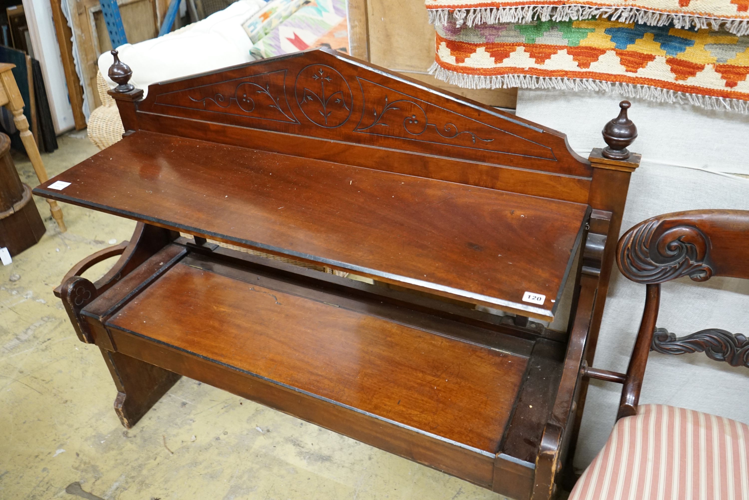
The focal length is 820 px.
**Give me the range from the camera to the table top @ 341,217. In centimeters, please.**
About 172.6 centimeters from the camera.

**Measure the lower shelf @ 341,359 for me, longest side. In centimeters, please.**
Somewhere around 108.2 centimeters.

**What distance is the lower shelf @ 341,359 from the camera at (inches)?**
74.8 inches or so.

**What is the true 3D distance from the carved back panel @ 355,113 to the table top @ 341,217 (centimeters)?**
It's about 26.0 centimeters.

